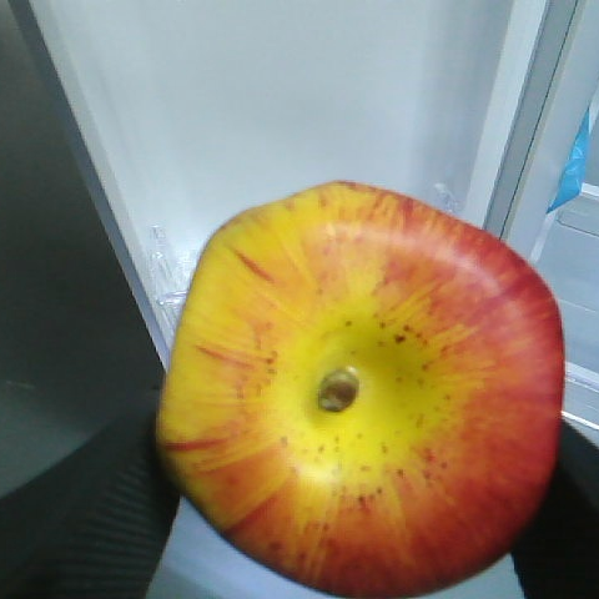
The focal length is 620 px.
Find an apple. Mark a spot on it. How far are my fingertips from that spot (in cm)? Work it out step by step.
Where the fingertips would meet: pixel (348, 437), depth ≈ 12.0 cm
Apple: pixel (358, 417), depth ≈ 9.4 cm
Forward = object depth − fingertip depth = 9.4 − 12.0 = -2.6 cm
Right of the fingertips ≈ 0.2 cm
Down from the fingertips ≈ -1.0 cm
Total distance = √(forward² + right² + down²) = √((-2.6)² + 0.2² + (-1.0)²) = 2.8 cm
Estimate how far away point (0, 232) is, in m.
1.534
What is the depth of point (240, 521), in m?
0.087
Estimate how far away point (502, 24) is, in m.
0.397
